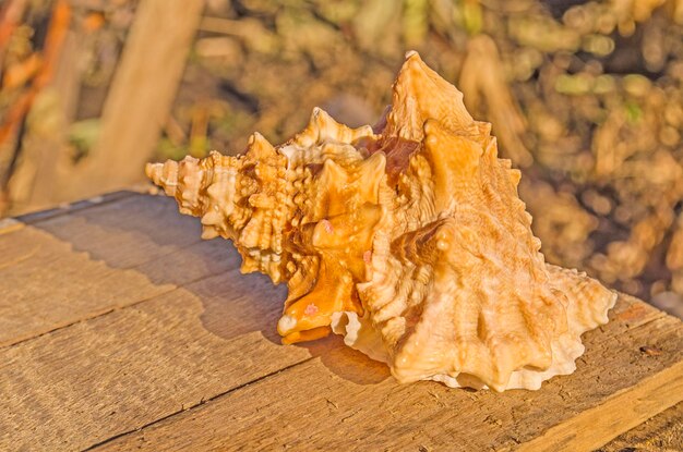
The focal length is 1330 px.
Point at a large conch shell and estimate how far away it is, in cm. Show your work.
Position in the image: (398, 242)
Endpoints: (156, 163), (595, 327)
Apparent span = √((595 - 156)² + (327 - 163)²) = 469 px
Real span ≈ 18.0 cm
Distance = focal length × real span / apparent span = 1330 × 18.0 / 469 = 51.0 cm
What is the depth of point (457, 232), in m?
0.491
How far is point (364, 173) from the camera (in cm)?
51.0
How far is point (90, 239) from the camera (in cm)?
66.9
